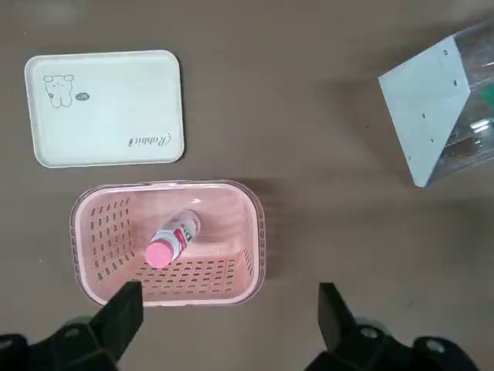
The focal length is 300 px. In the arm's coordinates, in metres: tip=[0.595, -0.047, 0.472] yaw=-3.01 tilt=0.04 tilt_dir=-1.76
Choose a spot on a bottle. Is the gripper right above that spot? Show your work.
Bottle: pixel (179, 231)
Going straight down, the gripper lands at: (244, 204)
Offset right in the image ≈ -0.106 m
Offset up in the image ≈ -0.046 m
Image right, in the arm's axes = (cos(yaw), sin(yaw)) = (cos(-3.01), sin(-3.01)) = (-0.991, -0.131)
Image up, in the arm's axes = (-sin(yaw), cos(yaw)) = (0.131, -0.991)
Move = offset right * image right + offset up * image up = -0.106 * (-0.991, -0.131) + (-0.046) * (0.131, -0.991) = (0.099, 0.059) m
Target = tip + move = (0.595, -0.047) + (0.099, 0.059) = (0.694, 0.012) m
Length of the move = sqrt(0.099^2 + 0.059^2) = 0.115 m
Lined up (within 0.02 m)? 0.115 >= 0.02, so no
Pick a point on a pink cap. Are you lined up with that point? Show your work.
Pink cap: pixel (158, 254)
Going straight down, the gripper lands at: (244, 204)
Offset right in the image ≈ -0.124 m
Offset up in the image ≈ -0.067 m
Image right, in the arm's axes = (cos(yaw), sin(yaw)) = (cos(-3.01), sin(-3.01)) = (-0.991, -0.131)
Image up, in the arm's axes = (-sin(yaw), cos(yaw)) = (0.131, -0.991)
Move = offset right * image right + offset up * image up = -0.124 * (-0.991, -0.131) + (-0.067) * (0.131, -0.991) = (0.114, 0.083) m
Target = tip + move = (0.595, -0.047) + (0.114, 0.083) = (0.709, 0.036) m
Length of the move = sqrt(0.114^2 + 0.083^2) = 0.141 m
Lined up (within 0.02 m)? 0.141 >= 0.02, so no
